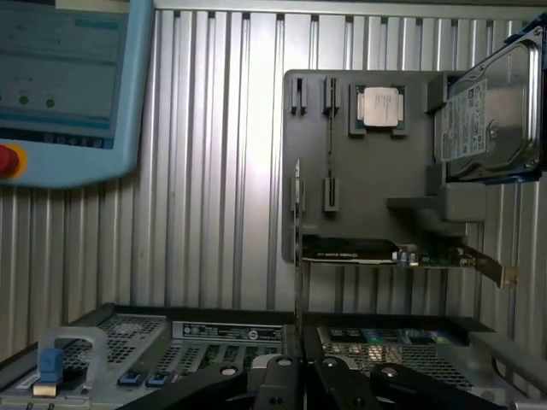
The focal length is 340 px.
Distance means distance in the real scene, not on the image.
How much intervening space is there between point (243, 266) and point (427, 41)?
1.107 ft

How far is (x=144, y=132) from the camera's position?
38.7 centimetres

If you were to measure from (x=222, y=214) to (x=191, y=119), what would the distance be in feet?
0.384

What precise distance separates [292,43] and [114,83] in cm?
20.2

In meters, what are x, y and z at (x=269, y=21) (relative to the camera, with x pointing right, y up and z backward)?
(-0.004, 0.217, -0.387)

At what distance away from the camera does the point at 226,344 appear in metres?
0.365

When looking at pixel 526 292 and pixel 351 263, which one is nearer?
pixel 351 263

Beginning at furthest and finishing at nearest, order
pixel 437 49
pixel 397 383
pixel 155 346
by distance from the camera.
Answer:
pixel 437 49
pixel 155 346
pixel 397 383

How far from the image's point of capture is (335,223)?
377 mm

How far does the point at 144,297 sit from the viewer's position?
0.389 metres

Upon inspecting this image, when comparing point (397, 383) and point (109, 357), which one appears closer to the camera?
point (397, 383)

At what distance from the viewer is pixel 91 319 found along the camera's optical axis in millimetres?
348

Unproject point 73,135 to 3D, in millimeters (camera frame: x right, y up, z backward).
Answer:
(-212, 78, -354)

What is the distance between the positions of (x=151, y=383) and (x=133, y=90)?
0.280 metres

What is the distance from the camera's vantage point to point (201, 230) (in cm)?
38.9

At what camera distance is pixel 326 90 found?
0.362 m

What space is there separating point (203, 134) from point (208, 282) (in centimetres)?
17.1

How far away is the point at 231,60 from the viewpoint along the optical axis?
388 millimetres

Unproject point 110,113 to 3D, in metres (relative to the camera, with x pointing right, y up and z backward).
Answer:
(-0.172, 0.102, -0.354)

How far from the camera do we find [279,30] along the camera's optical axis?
389 millimetres

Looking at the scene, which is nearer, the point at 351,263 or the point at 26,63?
the point at 351,263

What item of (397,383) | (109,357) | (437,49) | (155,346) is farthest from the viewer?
(437,49)

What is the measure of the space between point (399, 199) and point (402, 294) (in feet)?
0.403
